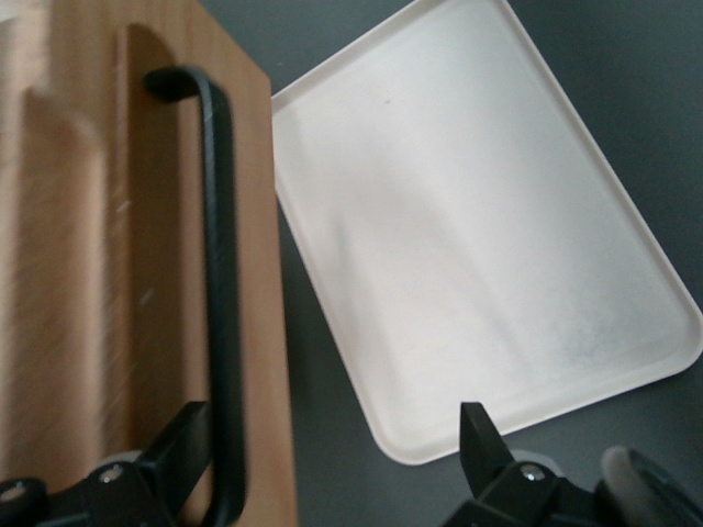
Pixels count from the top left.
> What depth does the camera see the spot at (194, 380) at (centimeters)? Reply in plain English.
The range from the camera to the spot at (194, 380) is 16.3 centimeters.
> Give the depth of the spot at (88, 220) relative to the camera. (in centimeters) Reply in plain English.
Relative to the camera, the spot at (88, 220) sits at a depth of 14.9 centimeters.
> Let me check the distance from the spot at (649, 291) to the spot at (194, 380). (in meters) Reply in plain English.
The actual distance between the spot at (649, 291) and the spot at (194, 380) is close to 0.325 meters.
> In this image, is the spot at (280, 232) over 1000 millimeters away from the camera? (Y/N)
N.
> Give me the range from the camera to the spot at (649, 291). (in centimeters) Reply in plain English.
The spot at (649, 291) lies at roughly 31.8 centimeters from the camera.
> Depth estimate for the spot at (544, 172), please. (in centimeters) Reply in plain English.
Relative to the camera, the spot at (544, 172) sits at a depth of 35.2 centimeters.
